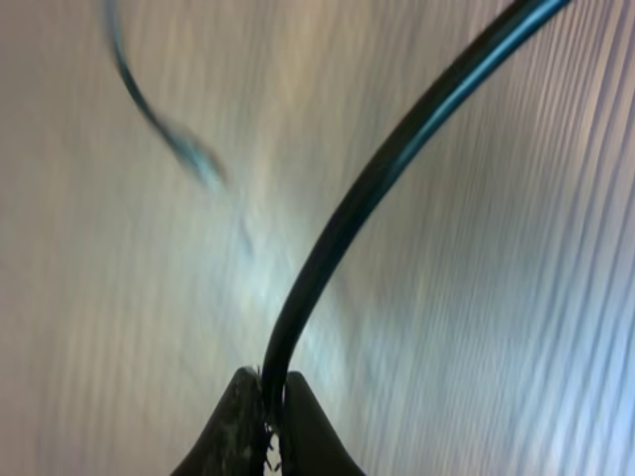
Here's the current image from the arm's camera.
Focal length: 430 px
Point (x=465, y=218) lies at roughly 23.1 cm from the camera.
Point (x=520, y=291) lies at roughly 23.2 cm from the camera.
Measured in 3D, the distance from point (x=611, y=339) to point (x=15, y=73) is 36.0 cm.
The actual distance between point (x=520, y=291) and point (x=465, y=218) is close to 4.8 cm.
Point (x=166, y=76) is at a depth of 23.2 cm.
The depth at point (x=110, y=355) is 24.8 cm.
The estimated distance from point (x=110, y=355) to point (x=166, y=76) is 16.6 cm.
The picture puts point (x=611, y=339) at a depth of 23.2 cm.
